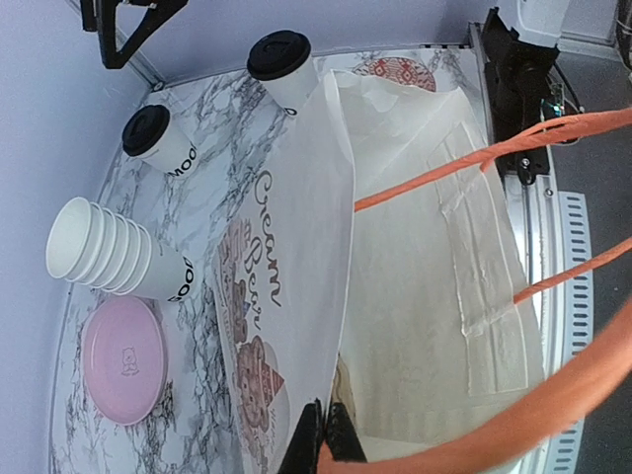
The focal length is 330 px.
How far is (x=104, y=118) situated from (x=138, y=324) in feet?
1.580

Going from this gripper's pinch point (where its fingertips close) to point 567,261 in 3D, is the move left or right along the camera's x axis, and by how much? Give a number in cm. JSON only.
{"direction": "right", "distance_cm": 27.5}

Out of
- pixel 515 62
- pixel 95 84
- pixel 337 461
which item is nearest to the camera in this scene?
pixel 337 461

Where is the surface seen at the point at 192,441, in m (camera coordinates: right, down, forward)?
(-0.171, 0.261, 0.364)

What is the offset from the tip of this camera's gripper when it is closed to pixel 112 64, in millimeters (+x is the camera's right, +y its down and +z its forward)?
(-160, -189, 100)

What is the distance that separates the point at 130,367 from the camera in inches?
16.66

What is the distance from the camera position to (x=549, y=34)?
22.7 cm

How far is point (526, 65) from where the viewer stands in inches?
10.31

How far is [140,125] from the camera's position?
418 millimetres

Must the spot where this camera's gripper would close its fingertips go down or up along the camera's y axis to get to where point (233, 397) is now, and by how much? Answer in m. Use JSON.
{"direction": "down", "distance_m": 0.130}

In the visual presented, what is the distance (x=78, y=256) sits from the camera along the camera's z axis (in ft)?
0.837

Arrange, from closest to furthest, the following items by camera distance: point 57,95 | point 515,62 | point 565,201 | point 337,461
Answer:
point 337,461 → point 515,62 → point 565,201 → point 57,95

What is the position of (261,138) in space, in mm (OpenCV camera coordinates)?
(-94, -161, 489)

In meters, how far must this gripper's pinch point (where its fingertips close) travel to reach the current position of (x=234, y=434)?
0.334

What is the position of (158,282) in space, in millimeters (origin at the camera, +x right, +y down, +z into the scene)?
(-194, 46, 361)

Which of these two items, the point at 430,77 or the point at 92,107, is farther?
the point at 92,107

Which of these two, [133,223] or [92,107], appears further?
[92,107]

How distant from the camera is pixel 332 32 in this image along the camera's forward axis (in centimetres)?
53.7

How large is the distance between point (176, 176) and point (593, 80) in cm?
69.2

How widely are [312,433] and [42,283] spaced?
0.690 meters

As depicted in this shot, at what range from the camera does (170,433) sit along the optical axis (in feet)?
1.234

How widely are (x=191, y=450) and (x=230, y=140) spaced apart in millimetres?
466

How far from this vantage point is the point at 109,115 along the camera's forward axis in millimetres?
610

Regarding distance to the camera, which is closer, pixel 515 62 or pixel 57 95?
pixel 515 62

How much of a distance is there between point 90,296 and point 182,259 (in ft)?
0.883

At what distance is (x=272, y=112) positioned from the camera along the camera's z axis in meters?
0.503

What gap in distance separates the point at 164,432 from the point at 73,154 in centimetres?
55.9
